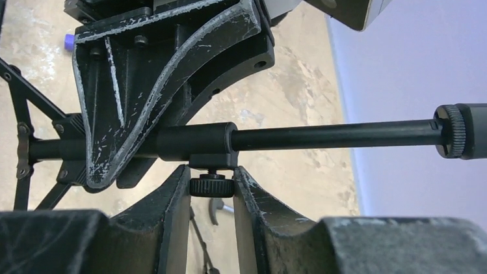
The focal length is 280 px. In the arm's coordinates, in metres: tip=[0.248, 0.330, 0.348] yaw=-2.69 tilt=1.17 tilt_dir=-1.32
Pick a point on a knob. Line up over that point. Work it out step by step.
Knob: pixel (212, 187)
Where the gripper would land: (212, 171)
Gap right in the image ≈ -0.008 m
Gap up in the image ≈ -0.009 m
Image right, in the arm's axes = (cos(yaw), sin(yaw)) = (cos(-2.69), sin(-2.69)) = (-0.900, -0.436)
Image up, in the arm's axes = (-sin(yaw), cos(yaw)) = (0.436, -0.900)
Move = gap right × image right + gap up × image up = -0.008 × (-0.900, -0.436) + (-0.009) × (0.436, -0.900) = (0.003, 0.012) m
New position = tip + move = (0.248, 0.330) + (0.003, 0.012) = (0.251, 0.342) m
Length of the move = √(0.003² + 0.012²) = 0.012 m
Lined up before the move (within 0.02 m)? 0.012 < 0.02, so yes
